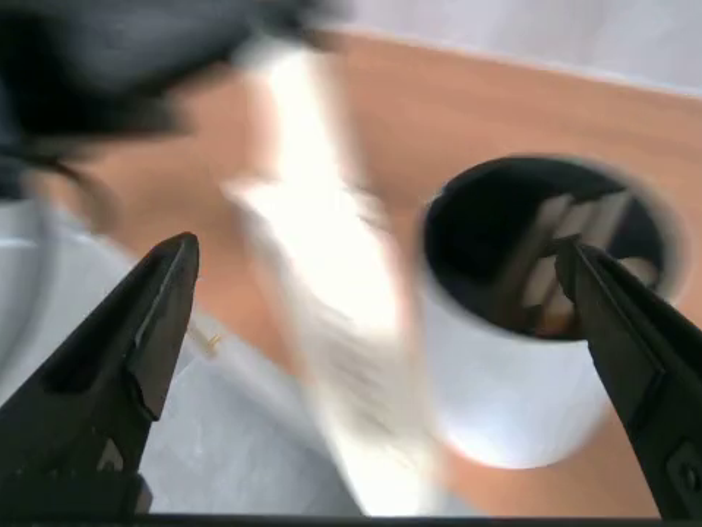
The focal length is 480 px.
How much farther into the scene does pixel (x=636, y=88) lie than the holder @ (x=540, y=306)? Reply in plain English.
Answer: About 41.2 cm.
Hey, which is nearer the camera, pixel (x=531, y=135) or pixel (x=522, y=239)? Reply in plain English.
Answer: Pixel (x=522, y=239).
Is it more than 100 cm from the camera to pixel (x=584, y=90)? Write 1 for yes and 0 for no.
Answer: 0
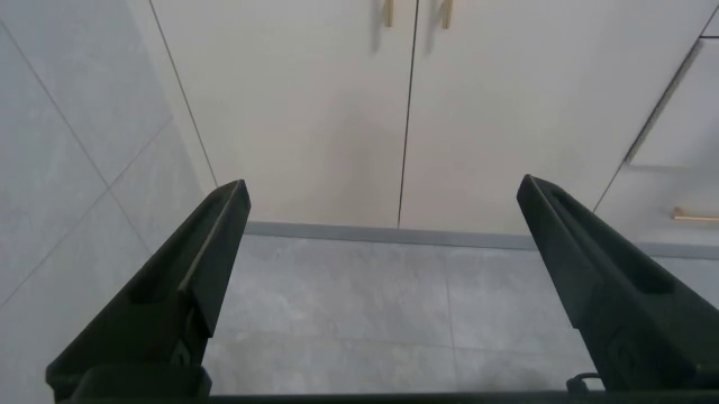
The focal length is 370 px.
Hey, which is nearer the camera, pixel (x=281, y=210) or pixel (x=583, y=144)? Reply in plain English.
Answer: Pixel (x=583, y=144).
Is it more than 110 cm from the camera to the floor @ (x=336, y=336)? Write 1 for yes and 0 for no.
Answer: 0
